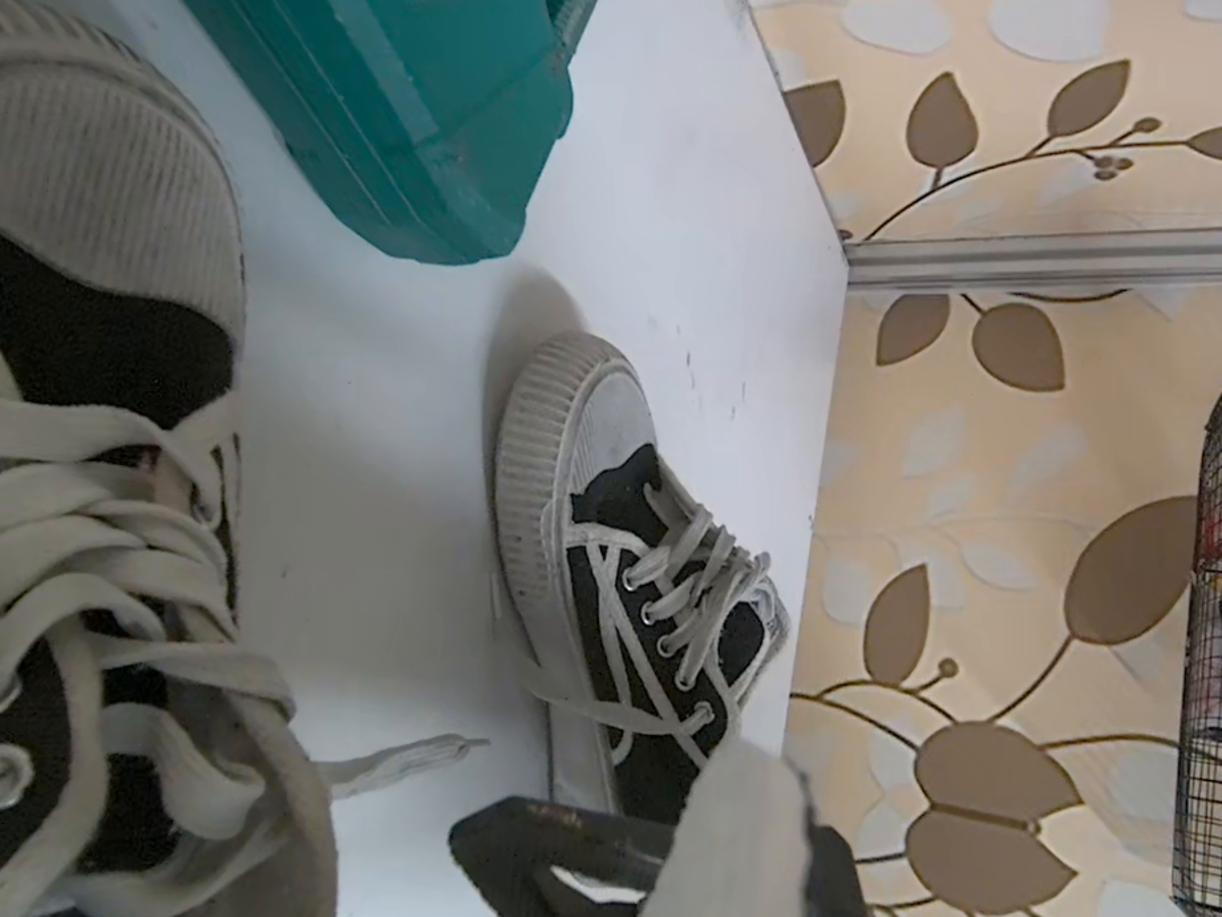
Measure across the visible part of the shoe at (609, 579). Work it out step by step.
Physical span ≈ 9.9 cm
Edge pixels: (514, 604), (740, 547)
Apparent span = √((740 − 514)² + (604 − 547)²) = 233 px
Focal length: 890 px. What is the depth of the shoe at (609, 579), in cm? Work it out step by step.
Depth = focal length × physical span ÷ apparent span = 890 × 9.9 ÷ 233 = 37.8 cm
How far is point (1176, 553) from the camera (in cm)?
74.6
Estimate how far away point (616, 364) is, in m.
0.354
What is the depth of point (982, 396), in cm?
83.4
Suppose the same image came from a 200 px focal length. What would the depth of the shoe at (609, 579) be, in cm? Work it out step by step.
Depth = focal length × physical span ÷ apparent span = 200 × 9.9 ÷ 233 = 8.5 cm
